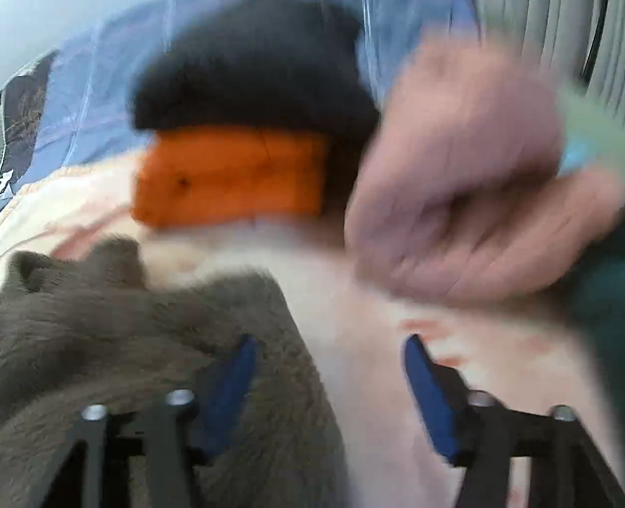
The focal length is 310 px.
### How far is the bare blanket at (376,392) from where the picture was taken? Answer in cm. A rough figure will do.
about 15 cm

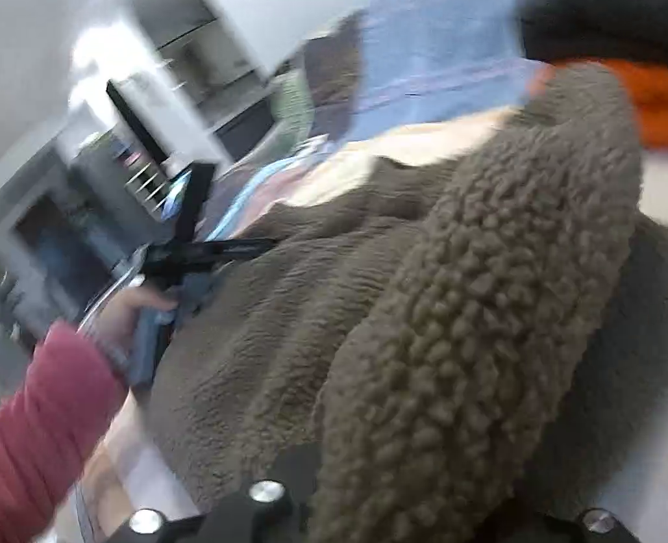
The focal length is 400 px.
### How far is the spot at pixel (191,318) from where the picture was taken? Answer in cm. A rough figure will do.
about 35 cm

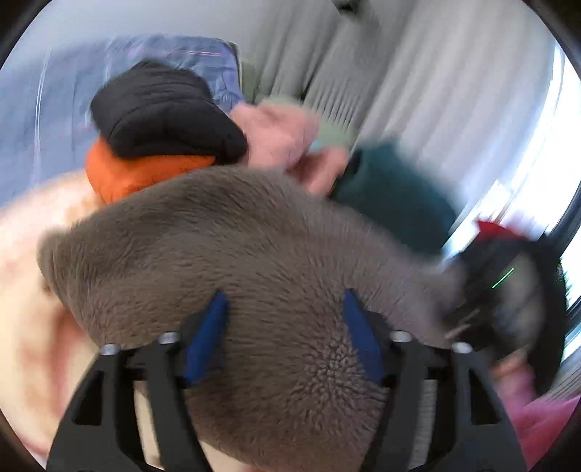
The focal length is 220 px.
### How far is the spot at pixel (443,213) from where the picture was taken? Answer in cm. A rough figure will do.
about 33 cm

